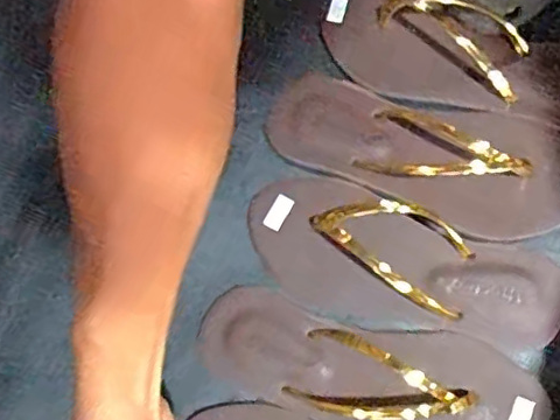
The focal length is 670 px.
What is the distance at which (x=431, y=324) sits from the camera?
1.487 feet

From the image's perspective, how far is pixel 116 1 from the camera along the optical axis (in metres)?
0.304

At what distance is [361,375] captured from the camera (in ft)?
1.494

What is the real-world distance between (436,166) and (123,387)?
249 millimetres

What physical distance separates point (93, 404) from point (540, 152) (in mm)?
335

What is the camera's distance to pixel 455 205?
18.38 inches

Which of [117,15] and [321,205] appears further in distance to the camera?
[321,205]

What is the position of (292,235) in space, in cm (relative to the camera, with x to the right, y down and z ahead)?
(1.0, 1.8, 48.7)

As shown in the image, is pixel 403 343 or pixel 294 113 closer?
pixel 403 343

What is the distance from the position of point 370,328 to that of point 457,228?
0.094 metres

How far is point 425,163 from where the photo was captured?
0.470 m

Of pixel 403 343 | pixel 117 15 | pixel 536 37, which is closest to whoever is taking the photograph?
pixel 117 15

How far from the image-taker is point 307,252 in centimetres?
48.2

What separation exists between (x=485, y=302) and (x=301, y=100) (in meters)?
0.204

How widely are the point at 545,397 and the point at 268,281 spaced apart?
0.208 m

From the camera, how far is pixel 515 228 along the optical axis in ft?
1.504

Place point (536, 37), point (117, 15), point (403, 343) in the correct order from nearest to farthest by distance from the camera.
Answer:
point (117, 15) < point (403, 343) < point (536, 37)

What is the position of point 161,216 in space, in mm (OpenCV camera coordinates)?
(-58, 4, 353)

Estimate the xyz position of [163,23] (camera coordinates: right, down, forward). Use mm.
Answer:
(-50, -82, 321)

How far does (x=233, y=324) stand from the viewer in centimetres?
48.5

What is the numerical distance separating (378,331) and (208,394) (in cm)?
12.6

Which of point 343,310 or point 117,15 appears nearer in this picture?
point 117,15

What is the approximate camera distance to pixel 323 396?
45.7 cm
